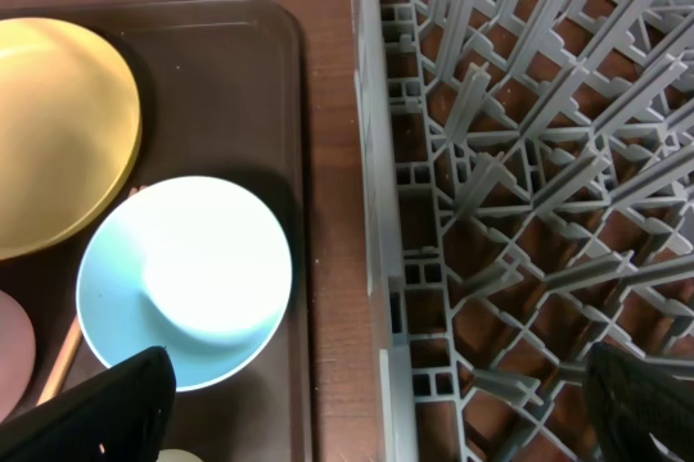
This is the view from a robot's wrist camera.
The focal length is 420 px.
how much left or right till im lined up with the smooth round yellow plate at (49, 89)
24.4 centimetres left

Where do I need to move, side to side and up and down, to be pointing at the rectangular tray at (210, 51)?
12.7 centimetres left; 6.3 centimetres up

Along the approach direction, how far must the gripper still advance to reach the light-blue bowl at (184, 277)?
Around 16.4 centimetres

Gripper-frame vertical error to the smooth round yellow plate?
3.8 centimetres up

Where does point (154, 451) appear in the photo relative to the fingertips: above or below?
Below

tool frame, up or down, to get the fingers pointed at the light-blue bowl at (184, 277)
Down

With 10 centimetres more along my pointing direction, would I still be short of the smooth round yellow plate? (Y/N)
Y

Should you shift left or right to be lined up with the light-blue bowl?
Left

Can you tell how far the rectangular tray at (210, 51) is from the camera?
Around 32.5 centimetres

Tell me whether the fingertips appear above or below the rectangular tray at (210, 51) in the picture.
Below

